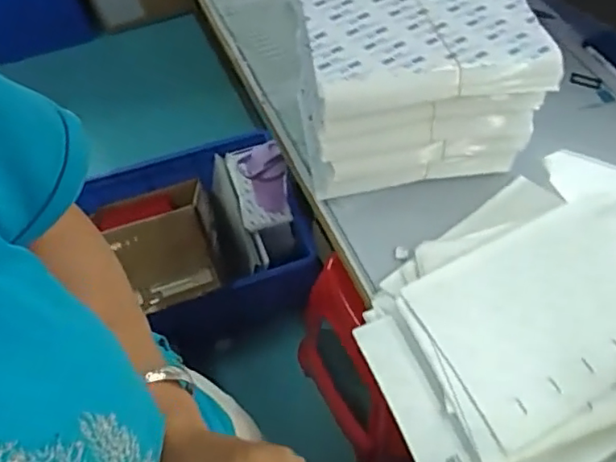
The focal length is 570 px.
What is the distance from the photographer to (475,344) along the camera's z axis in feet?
1.72

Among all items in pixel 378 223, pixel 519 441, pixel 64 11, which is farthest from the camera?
pixel 64 11

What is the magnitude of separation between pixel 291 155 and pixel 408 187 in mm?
147

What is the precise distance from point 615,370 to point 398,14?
38.3 centimetres

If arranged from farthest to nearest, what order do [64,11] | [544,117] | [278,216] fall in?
[64,11]
[278,216]
[544,117]

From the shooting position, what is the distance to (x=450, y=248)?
57.8 cm

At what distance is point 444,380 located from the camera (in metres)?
0.51

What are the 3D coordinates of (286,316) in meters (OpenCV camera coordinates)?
(-0.047, 0.193, 1.317)

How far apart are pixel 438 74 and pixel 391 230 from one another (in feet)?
0.63

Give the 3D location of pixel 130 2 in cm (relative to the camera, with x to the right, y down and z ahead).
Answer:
(-52.4, -67.8, 168.1)

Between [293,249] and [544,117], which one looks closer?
[544,117]

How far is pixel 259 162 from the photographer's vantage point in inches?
43.86

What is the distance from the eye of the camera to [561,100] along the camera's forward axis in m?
0.72

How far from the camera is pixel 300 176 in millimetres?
688

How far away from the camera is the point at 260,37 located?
0.78m

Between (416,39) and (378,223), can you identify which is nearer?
(416,39)

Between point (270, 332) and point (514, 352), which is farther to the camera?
point (270, 332)

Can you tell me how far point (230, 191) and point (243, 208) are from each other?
113mm

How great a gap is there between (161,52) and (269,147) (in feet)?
2.73

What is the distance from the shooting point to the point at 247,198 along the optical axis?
1.25 m

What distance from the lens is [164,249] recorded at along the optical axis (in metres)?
1.13

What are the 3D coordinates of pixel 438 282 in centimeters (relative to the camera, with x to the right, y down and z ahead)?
(12.7, 5.0, 55.3)

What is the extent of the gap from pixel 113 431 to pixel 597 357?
1.398 ft
